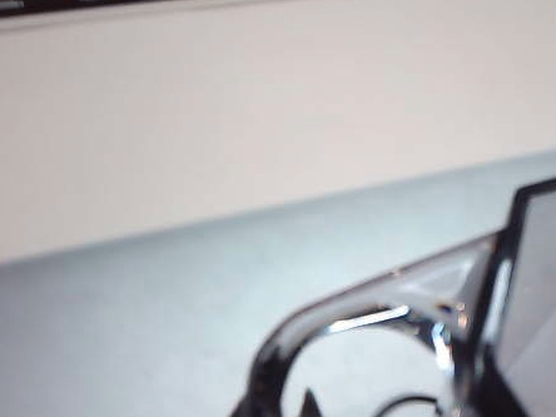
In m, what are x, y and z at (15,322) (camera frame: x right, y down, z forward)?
(-0.089, 0.039, 0.207)

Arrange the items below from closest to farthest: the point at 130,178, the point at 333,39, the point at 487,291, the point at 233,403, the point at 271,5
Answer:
the point at 233,403 → the point at 487,291 → the point at 130,178 → the point at 333,39 → the point at 271,5

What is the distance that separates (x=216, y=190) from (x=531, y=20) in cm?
27.6

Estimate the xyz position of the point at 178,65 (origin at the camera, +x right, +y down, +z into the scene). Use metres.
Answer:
(-0.060, -0.086, 0.347)

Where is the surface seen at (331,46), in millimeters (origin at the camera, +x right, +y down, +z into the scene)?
(34, -105, 365)

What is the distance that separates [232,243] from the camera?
22.9cm

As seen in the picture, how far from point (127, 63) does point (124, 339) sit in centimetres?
20.0

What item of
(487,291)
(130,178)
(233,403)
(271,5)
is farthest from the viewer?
(271,5)

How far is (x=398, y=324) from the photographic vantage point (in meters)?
0.21

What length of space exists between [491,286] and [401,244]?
39 mm

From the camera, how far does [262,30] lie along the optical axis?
0.38m

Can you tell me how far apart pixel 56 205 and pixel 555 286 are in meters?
0.22

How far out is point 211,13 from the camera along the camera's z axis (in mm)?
391

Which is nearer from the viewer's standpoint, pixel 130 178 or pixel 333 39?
pixel 130 178

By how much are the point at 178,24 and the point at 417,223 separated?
0.748ft

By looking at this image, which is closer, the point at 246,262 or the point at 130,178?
the point at 246,262

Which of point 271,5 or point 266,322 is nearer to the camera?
point 266,322

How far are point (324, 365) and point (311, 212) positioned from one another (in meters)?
0.07

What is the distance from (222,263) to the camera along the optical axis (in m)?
0.22

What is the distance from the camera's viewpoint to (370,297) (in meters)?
0.21

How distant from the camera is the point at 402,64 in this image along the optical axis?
353 mm

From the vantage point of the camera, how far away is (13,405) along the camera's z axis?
18.8cm

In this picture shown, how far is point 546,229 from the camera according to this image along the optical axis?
0.23 m
